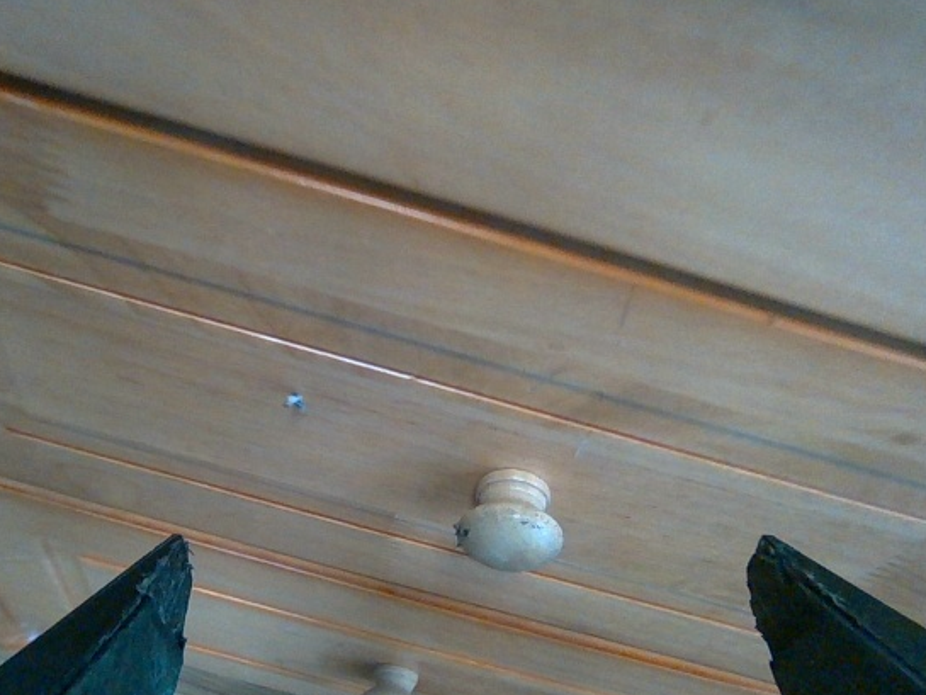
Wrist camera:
### Left or right of the claw is the shut drawer at pixel 250,395?
Left

### Would a 1.5 inches advance of the TCP along its approach vector fall short of the shut drawer at pixel 250,395?
Yes

